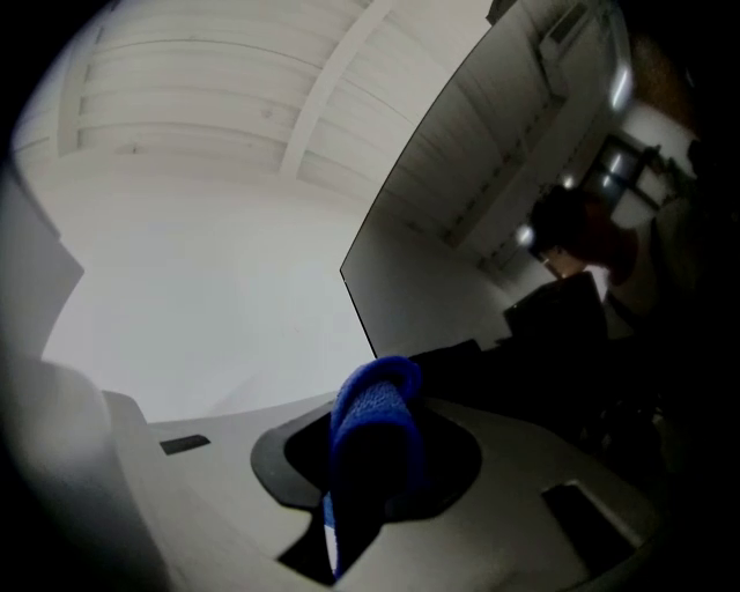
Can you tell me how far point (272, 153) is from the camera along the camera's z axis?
0.814 metres

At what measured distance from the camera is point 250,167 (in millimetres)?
795

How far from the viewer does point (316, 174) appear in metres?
1.016

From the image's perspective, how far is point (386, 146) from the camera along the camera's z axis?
3.339 ft

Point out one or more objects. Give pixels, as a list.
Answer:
- blue cloth (372, 445)

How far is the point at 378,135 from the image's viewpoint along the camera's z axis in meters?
0.948

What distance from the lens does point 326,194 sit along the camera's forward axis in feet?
3.042
